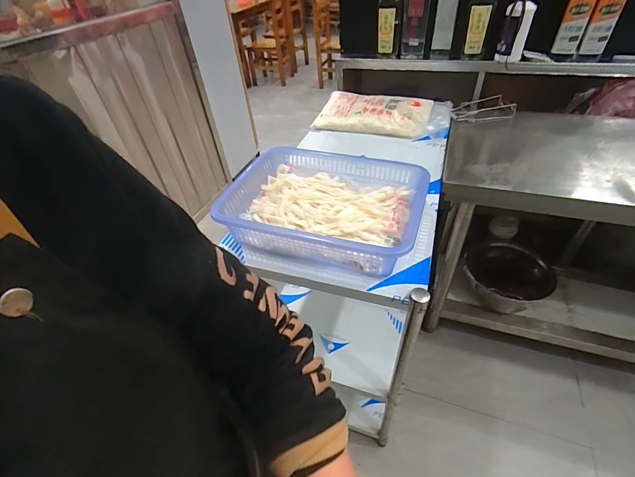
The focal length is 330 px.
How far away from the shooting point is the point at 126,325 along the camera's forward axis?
0.553ft

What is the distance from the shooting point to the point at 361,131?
3.461 ft

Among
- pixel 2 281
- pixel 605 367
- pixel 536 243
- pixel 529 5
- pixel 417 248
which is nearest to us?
pixel 2 281

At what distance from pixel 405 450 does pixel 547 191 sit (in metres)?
0.889

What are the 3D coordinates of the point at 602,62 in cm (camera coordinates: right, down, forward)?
(84.5, -52.0, 97.1)

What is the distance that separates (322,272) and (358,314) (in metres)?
0.481

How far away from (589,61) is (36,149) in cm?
133.4

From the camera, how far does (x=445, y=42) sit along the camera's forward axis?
109.5 centimetres

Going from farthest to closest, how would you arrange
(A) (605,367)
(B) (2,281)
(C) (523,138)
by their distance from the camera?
(A) (605,367), (C) (523,138), (B) (2,281)

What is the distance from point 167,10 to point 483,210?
1.806 metres

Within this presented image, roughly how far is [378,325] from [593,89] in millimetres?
985

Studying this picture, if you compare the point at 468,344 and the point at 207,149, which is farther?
the point at 207,149

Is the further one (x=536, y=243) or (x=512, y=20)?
(x=536, y=243)

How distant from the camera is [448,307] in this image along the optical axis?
1.211 metres

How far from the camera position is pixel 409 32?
109.0 cm

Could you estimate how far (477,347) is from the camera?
1.288 meters

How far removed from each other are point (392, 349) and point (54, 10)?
7.487ft

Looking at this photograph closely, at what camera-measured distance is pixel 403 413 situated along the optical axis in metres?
1.142

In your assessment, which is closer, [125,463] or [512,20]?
[125,463]

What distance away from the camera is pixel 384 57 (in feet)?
3.808

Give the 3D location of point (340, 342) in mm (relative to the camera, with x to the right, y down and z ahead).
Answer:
(68, 307, 969)

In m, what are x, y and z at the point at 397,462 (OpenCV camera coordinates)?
(0.256, 0.712, 1.042)

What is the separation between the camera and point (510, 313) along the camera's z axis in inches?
46.54
